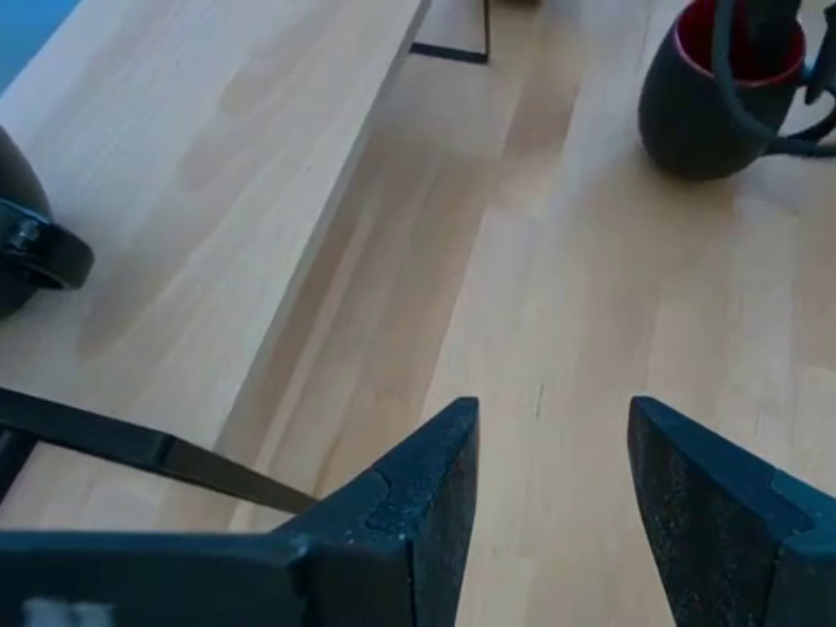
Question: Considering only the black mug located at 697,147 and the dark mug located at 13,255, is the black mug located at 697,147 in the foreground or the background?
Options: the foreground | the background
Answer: the background

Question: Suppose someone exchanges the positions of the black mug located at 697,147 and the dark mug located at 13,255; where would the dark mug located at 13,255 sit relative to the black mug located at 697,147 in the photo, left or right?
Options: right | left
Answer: right

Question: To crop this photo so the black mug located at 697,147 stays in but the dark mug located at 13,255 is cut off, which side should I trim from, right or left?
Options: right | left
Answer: left

